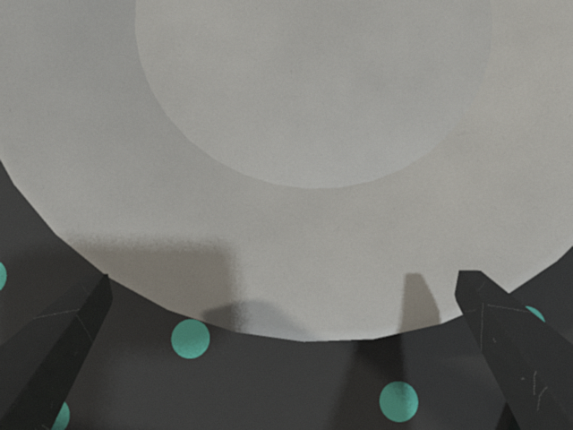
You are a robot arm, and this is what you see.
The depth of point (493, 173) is 15.0 cm.
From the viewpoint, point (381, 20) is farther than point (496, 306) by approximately 6.9 cm.
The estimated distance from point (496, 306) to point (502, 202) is 5.8 cm.
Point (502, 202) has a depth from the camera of 14.4 cm.
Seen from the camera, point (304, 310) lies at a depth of 13.2 cm.
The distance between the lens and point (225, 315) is 12.9 cm.
